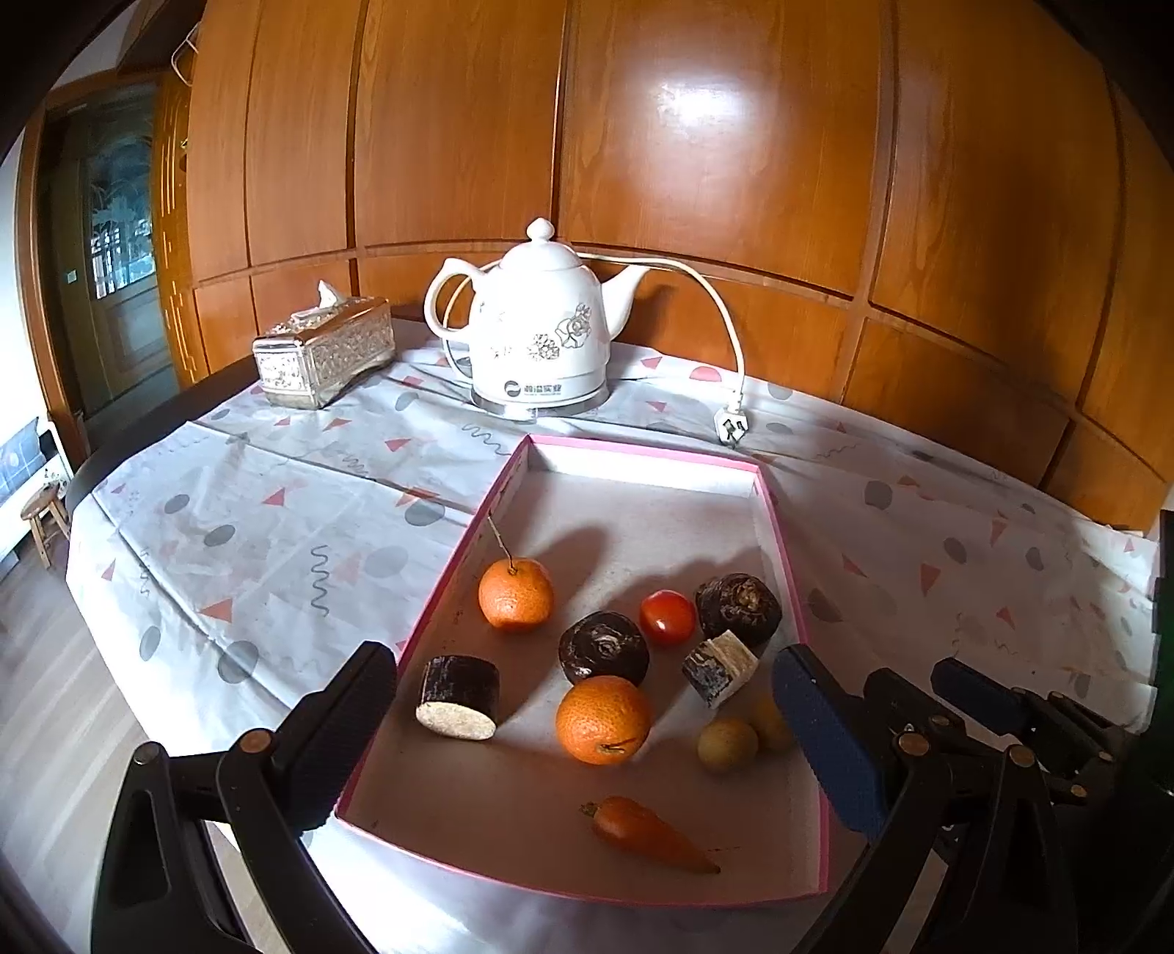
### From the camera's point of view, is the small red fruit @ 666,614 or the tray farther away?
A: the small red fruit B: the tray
B

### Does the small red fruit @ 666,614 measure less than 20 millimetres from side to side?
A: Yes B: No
B

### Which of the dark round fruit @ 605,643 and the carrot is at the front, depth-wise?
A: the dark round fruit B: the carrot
B

